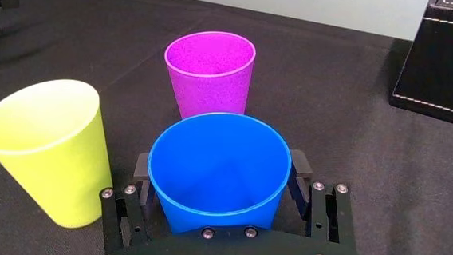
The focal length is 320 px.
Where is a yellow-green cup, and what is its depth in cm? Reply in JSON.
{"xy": [44, 131], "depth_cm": 20.4}
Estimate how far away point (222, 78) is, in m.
0.197
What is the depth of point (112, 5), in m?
0.536
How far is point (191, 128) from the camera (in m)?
0.178
